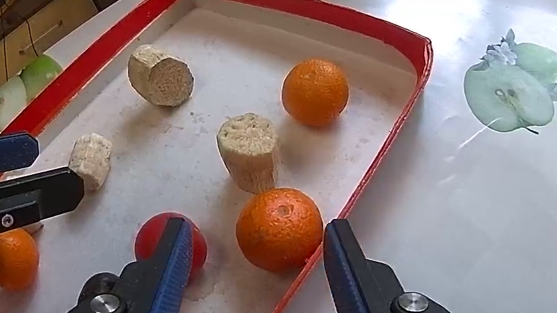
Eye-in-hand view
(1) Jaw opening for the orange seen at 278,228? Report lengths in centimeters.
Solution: 3.5 centimeters
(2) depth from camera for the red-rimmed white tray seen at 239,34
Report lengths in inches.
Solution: 10.9 inches
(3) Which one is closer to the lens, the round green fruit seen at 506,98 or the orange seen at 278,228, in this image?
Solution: The orange
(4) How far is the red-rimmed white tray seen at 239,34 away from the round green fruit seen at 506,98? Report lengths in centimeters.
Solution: 18.4 centimeters
